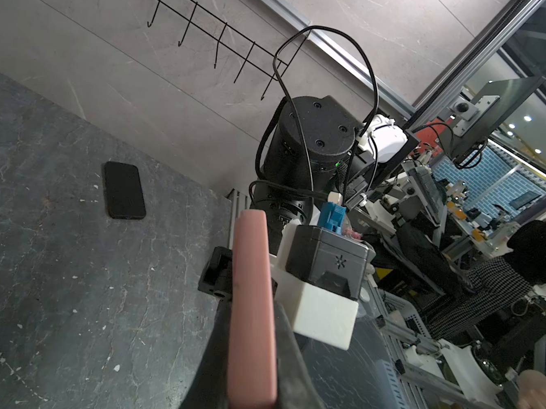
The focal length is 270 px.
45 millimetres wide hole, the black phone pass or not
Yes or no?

No.

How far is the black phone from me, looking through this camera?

600 millimetres.

